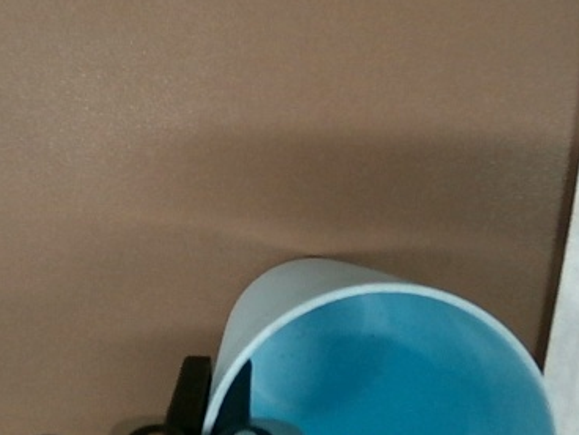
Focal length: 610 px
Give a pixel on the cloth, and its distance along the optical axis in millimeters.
The camera can't see the cloth from here.
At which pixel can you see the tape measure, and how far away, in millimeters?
I can't spot any tape measure.
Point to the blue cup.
x=398, y=401
